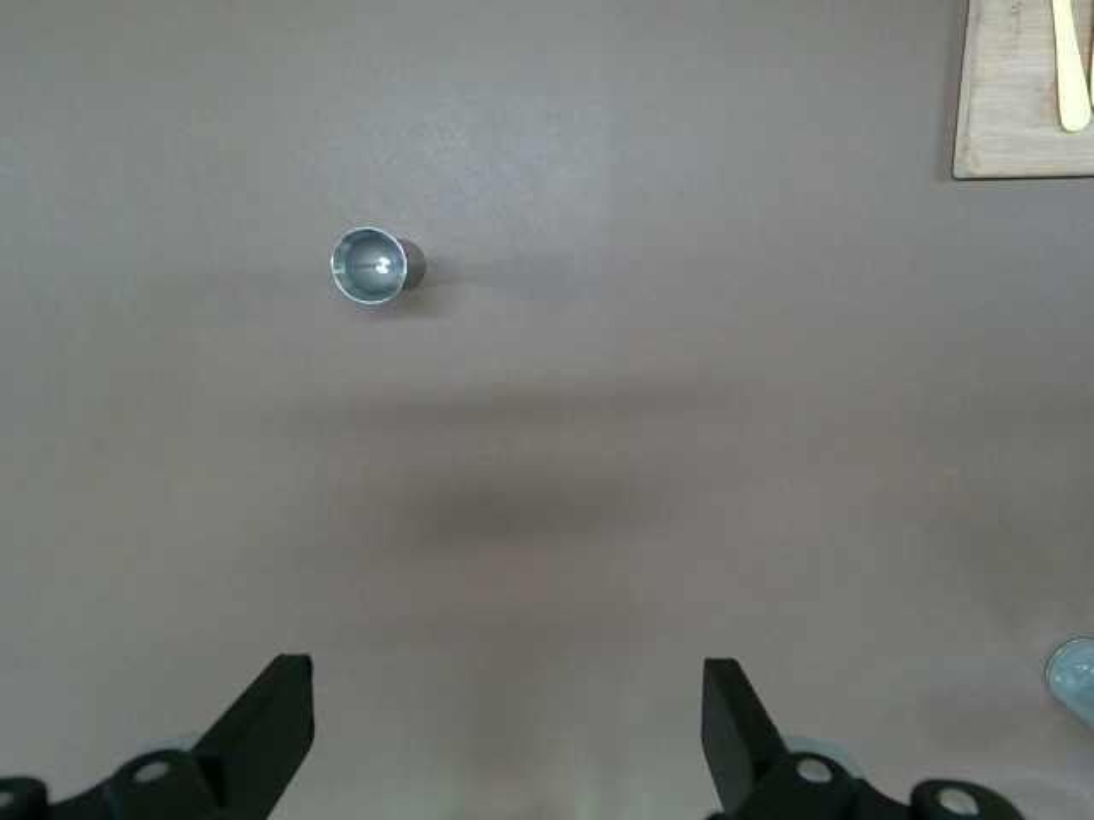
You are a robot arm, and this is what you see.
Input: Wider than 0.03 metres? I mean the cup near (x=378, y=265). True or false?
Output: true
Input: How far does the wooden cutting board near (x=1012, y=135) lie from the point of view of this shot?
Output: about 50.8 centimetres
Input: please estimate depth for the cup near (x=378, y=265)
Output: about 44.1 centimetres
